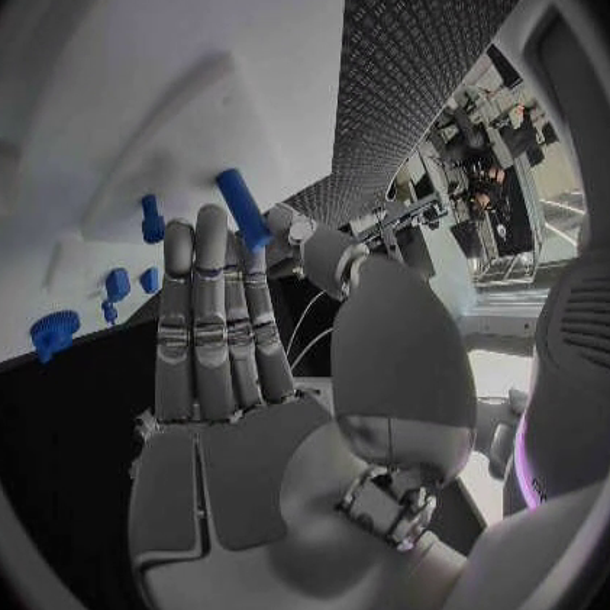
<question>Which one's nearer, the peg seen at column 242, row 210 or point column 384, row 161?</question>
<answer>The peg seen at column 242, row 210</answer>
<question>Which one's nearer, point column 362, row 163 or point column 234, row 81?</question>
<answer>Point column 234, row 81</answer>
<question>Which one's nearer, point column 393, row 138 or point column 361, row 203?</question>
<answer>Point column 393, row 138</answer>
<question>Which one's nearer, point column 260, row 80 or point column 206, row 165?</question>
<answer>Point column 260, row 80</answer>
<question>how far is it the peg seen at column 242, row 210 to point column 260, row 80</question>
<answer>5.7 cm</answer>
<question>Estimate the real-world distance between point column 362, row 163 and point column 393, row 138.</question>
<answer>4.7 cm</answer>
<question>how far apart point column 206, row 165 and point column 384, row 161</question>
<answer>25.3 cm</answer>
